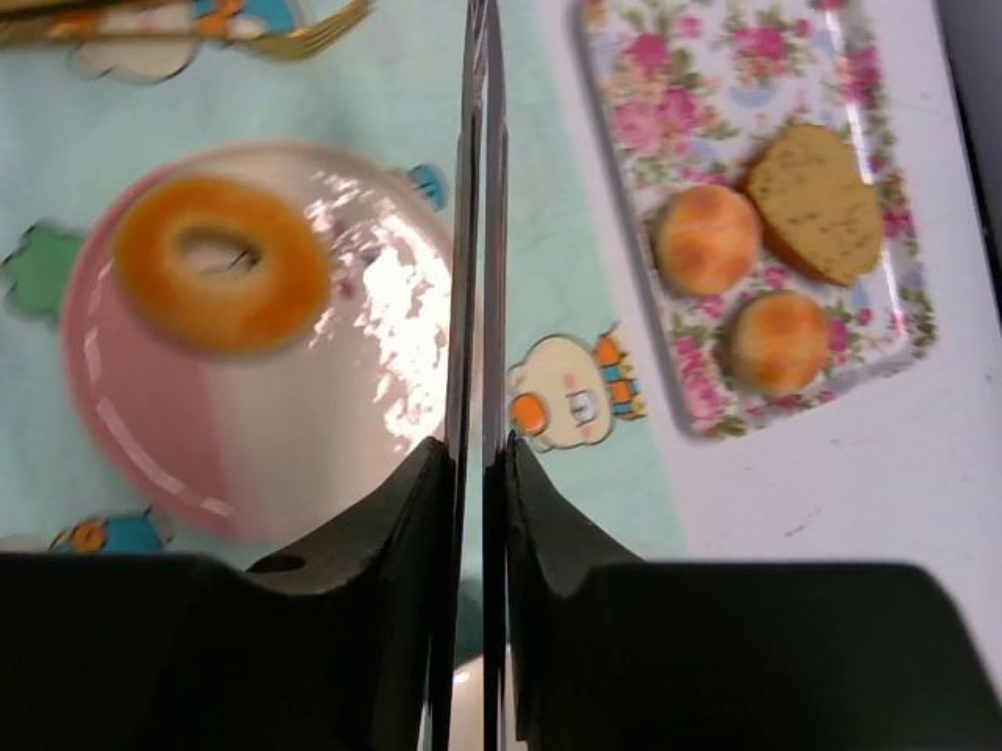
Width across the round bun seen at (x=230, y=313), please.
9 centimeters
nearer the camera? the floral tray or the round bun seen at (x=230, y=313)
The round bun
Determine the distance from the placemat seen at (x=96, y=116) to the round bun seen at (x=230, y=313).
13 centimeters
